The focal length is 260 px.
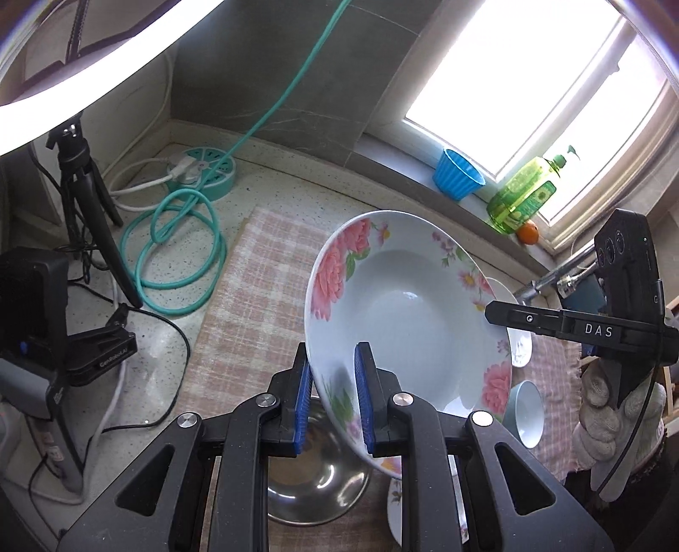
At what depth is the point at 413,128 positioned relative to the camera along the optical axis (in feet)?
1.53

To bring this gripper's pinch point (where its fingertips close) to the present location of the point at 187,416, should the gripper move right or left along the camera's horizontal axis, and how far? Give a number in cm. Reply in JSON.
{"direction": "left", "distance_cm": 4.6}

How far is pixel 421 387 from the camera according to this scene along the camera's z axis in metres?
0.16

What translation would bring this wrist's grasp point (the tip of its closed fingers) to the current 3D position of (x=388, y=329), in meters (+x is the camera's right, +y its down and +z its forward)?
(0.036, -0.003, 0.039)

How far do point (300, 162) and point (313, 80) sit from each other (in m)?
0.15

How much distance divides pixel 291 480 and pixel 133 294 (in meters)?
0.25

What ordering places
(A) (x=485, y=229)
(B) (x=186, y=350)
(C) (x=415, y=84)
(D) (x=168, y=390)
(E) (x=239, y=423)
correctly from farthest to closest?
(A) (x=485, y=229), (C) (x=415, y=84), (B) (x=186, y=350), (D) (x=168, y=390), (E) (x=239, y=423)

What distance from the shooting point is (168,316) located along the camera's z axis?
24.7 cm

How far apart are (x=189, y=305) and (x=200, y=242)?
9.1cm

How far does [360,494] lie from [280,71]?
52.2 centimetres

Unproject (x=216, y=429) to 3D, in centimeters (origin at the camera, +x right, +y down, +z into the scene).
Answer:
(-3.7, 4.6, 6.6)

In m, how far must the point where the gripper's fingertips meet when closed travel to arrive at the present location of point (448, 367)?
0.10

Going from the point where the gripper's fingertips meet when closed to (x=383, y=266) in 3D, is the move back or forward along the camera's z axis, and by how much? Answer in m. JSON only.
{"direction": "forward", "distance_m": 0.047}

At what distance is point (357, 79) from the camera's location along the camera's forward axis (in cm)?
30.4

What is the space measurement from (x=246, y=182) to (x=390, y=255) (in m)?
0.32

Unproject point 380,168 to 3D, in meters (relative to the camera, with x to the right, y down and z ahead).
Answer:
(0.082, -0.205, 0.436)

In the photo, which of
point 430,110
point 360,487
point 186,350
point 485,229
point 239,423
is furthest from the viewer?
point 485,229

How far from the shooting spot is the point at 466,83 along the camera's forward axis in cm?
37.2

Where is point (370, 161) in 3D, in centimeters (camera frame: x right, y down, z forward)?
(6.3, -21.5, 42.7)

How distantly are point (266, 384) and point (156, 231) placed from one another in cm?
24.9

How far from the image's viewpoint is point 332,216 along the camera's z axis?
17.00 inches

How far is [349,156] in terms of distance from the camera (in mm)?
422

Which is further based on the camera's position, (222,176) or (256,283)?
(222,176)

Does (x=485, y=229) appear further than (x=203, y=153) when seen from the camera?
Yes

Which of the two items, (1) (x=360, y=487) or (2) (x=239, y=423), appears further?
(1) (x=360, y=487)

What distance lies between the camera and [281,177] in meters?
0.43

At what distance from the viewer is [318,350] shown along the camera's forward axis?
4.39 inches
